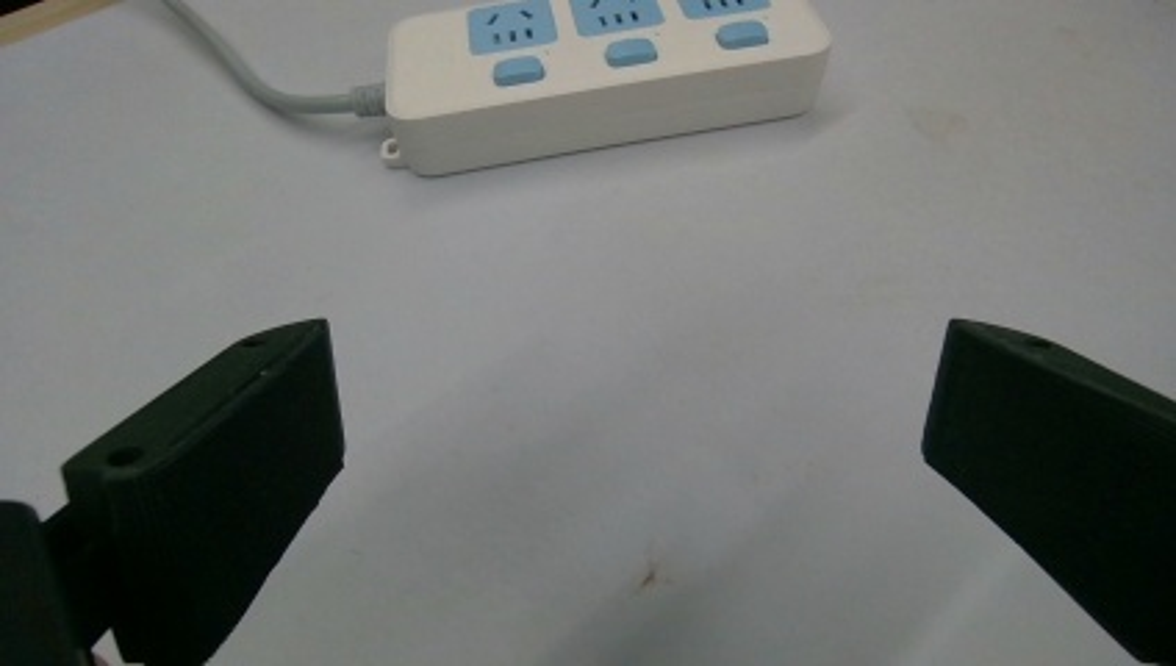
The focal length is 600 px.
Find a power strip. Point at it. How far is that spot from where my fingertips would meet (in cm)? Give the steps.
Where the fingertips would meet: at (639, 373), depth: about 11.4 cm
Power strip: at (528, 79), depth: about 22.0 cm
Ahead = object depth - fingertip depth = 22.0 - 11.4 = 10.6 cm
Right of the fingertips: about -3.2 cm
Down from the fingertips: about -10.0 cm
Straight-line distance = sqrt(ahead^2 + right^2 + down^2) = sqrt(10.6^2 + (-3.2)^2 + (-10.0)^2) = 14.9 cm
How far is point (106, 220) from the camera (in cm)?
24.0
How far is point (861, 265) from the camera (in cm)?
19.5
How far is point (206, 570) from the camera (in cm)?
6.3
